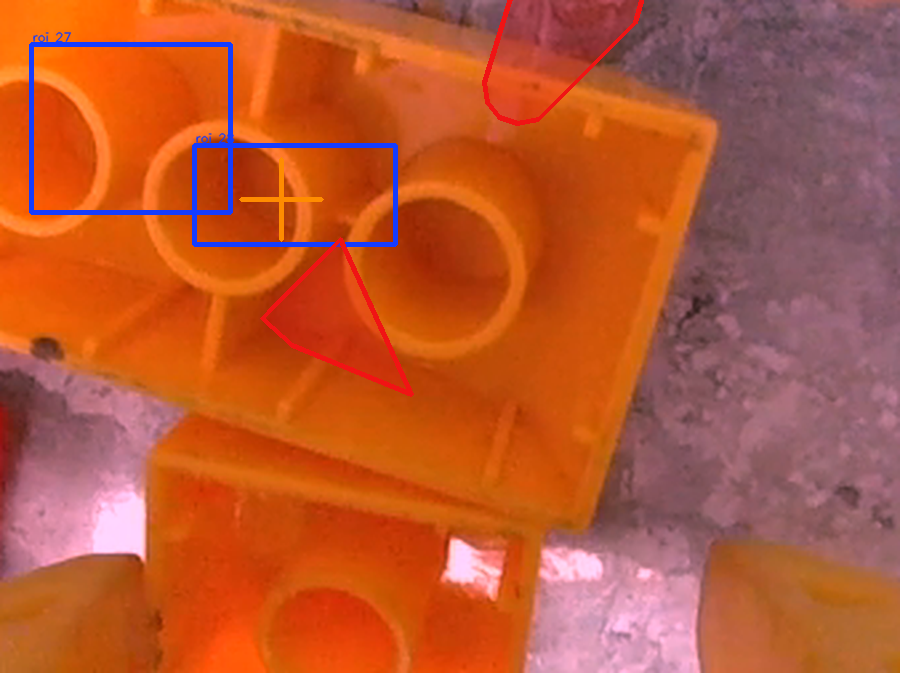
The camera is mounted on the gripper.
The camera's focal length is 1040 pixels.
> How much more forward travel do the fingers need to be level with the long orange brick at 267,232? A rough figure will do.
0.01 m
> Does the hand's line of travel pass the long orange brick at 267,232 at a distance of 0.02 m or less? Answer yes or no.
no
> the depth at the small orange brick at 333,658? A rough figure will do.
0.09 m
